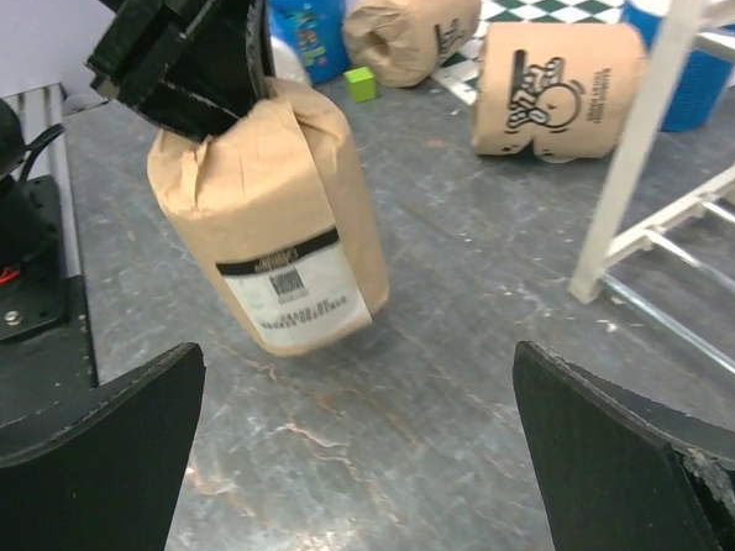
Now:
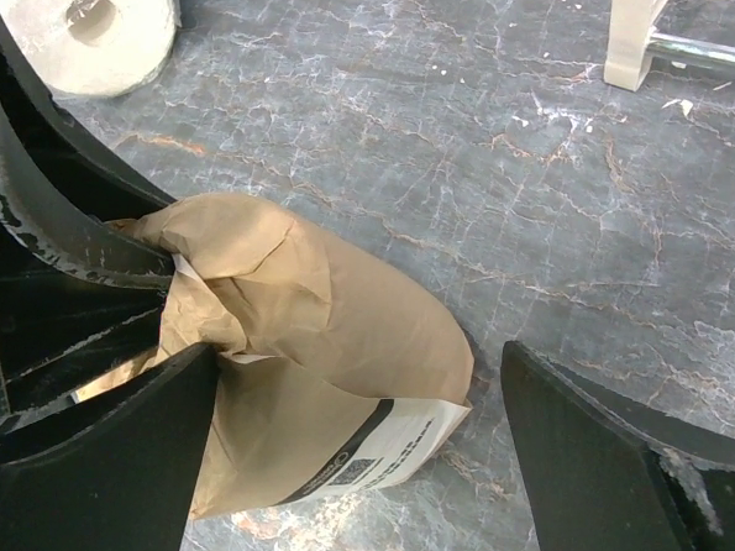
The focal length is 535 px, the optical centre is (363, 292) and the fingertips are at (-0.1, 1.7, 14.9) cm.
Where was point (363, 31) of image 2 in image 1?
[425, 192]
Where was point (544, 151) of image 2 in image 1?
[513, 315]
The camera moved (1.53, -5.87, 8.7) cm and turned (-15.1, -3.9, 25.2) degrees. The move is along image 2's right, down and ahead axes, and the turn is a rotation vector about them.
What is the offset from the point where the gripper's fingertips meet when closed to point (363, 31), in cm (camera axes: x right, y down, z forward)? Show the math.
Same point in image 1: (425, 192)
Lens distortion: small
Corrected for the turn = (425, 192) rotated by (15.1, 3.9, -25.2) degrees = (382, 10)
Disparity in y = 10 − 31 = -21 px
Pixels from centre = 10 − 292 = -282 px
Depth = (focal length × move down − pixels from centre × move ahead) / disparity = (535 × (-5.87) − (-282) × 8.7) / (-21) = (-3140.45 − (-2453.4)) / (-21) = -687.05 / (-21) = 32.7 cm
Right of the camera = (x − centre x) × depth / focal length = (363 − 363) × 32.7 / 535 = 0.0 cm
Down from the camera = (y − centre y) × depth / focal length = (31 − 292) × 32.7 / 535 = -16.0 cm
Offset = (right, down, depth) − fingertips = (0.0, -16.0, 32.7) − (-0.1, 1.7, 14.9) = (0.1, -17.7, 17.8) cm
Between the fingers? no
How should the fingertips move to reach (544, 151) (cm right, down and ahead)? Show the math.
Same point in image 1: (513, 315)
Lens distortion: small
Corrected for the turn = (513, 315) rotated by (15.1, 3.9, -25.2) degrees = (522, 96)
Disparity in y = 96 − 151 = -55 px
Pixels from centre = 96 − 292 = -196 px
Depth = (focal length × move down − pixels from centre × move ahead) / disparity = (535 × (-5.87) − (-196) × 8.7) / (-55) = (-3140.45 − (-1705.2)) / (-55) = -1435.25 / (-55) = 26.1 cm
Right of the camera = (x − centre x) × depth / focal length = (544 − 363) × 26.1 / 535 = 8.8 cm
Down from the camera = (y − centre y) × depth / focal length = (151 − 292) × 26.1 / 535 = -6.9 cm
Offset = (right, down, depth) − fingertips = (8.8, -6.9, 26.1) − (-0.1, 1.7, 14.9) = (8.9, -8.6, 11.2) cm
Between the fingers? no
